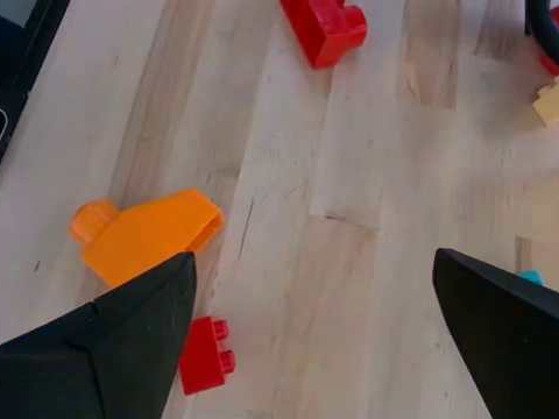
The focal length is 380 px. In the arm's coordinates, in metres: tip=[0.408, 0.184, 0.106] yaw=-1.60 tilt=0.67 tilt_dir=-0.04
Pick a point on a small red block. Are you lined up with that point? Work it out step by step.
Small red block: at (209, 362)
Going straight down, the gripper lands at: (303, 301)
Error right in the picture ~ -0.046 m
Error up in the picture ~ -0.031 m
Picture right, in the arm's axes = (cos(yaw), sin(yaw)) = (cos(-1.60), sin(-1.60)) = (-0.029, -1.000)
Picture up, in the arm's axes = (-sin(yaw), cos(yaw)) = (1.000, -0.029)
Move = error right * picture right + error up * picture up = -0.046 * (-0.029, -1.000) + (-0.031) * (1.000, -0.029) = (-0.030, 0.047) m
New position = tip + move = (0.408, 0.184) + (-0.030, 0.047) = (0.378, 0.231) m
Length of the move = sqrt((-0.030)**2 + 0.047**2) = 0.056 m
Lined up (within 0.02 m)? 0.056 >= 0.02, so no
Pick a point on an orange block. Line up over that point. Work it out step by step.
Orange block: at (131, 239)
Going straight down, the gripper lands at: (303, 301)
Error right in the picture ~ -0.088 m
Error up in the picture ~ 0.026 m
Picture right, in the arm's axes = (cos(yaw), sin(yaw)) = (cos(-1.60), sin(-1.60)) = (-0.029, -1.000)
Picture up, in the arm's axes = (-sin(yaw), cos(yaw)) = (1.000, -0.029)
Move = error right * picture right + error up * picture up = -0.088 * (-0.029, -1.000) + 0.026 * (1.000, -0.029) = (0.029, 0.087) m
New position = tip + move = (0.408, 0.184) + (0.029, 0.087) = (0.437, 0.271) m
Length of the move = sqrt(0.029**2 + 0.087**2) = 0.092 m
Already lined up (within 0.02 m)? 0.092 >= 0.02, so no
